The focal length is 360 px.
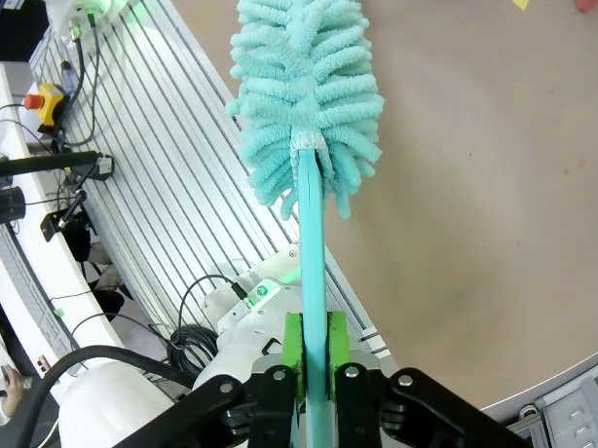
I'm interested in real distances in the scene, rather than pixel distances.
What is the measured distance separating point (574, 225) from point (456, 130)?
6.05 inches

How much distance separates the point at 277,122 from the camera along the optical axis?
0.453 feet

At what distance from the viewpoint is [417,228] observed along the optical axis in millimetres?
347

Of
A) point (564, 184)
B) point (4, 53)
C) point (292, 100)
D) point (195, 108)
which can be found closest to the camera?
point (292, 100)

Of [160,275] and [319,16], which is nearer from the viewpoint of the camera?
[319,16]

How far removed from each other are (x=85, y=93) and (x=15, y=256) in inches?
18.67

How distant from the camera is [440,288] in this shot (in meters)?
0.35

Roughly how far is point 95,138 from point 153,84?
0.706 feet

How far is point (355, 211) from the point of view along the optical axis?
371 millimetres

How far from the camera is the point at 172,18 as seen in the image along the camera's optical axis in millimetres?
570

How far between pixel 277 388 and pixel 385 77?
0.31 metres

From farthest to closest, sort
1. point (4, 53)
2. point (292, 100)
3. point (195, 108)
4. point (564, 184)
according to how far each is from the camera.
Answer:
point (4, 53), point (195, 108), point (564, 184), point (292, 100)

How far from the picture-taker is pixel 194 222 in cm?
64.9

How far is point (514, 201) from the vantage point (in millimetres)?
298

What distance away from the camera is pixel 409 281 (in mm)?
363

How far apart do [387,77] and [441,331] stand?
0.27 m

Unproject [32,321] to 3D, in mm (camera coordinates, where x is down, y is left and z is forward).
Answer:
(274, 751, 778)

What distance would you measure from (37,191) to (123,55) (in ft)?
1.19

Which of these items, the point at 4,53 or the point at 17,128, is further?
the point at 4,53

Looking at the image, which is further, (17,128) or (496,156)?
(17,128)

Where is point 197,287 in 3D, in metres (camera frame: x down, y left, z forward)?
(0.128, 0.204, 0.686)

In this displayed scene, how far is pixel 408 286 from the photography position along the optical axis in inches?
14.34

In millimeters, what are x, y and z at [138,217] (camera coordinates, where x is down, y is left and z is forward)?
(-15, 340, 705)
